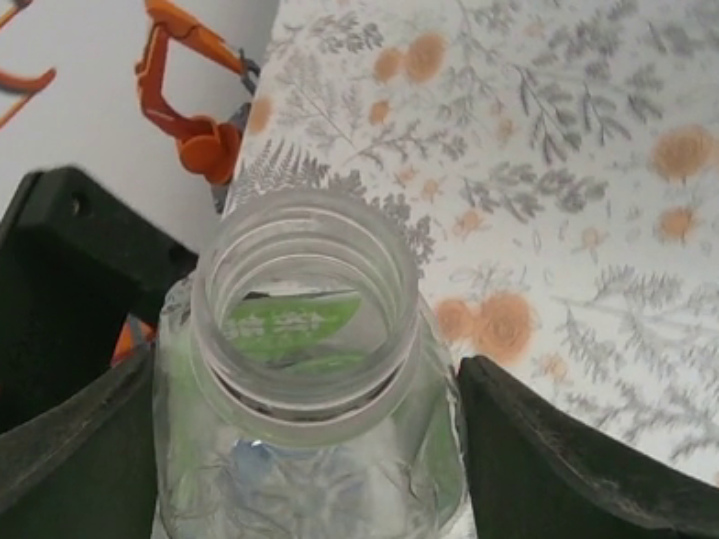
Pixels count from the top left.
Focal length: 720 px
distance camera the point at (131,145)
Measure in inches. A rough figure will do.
about 28 in
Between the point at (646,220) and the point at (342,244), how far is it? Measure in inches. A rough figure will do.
about 12 in
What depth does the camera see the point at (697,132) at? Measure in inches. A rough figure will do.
about 15 in
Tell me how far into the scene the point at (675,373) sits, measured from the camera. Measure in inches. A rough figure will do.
about 15 in
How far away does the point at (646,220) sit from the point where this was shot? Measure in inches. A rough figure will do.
about 16 in
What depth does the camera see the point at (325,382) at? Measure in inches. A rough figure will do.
about 5 in
